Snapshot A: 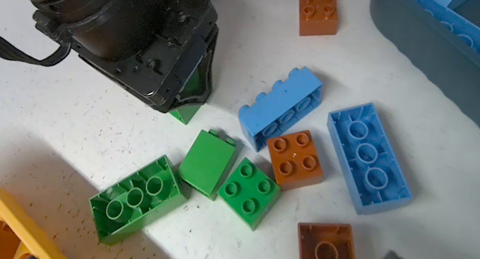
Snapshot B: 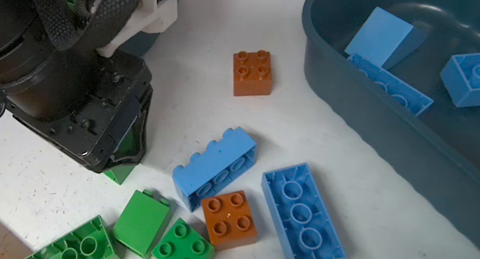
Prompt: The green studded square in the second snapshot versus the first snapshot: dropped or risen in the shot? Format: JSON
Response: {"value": "dropped"}

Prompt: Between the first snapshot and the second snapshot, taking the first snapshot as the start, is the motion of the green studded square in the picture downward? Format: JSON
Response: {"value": "yes"}

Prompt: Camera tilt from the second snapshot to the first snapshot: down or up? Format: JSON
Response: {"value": "down"}

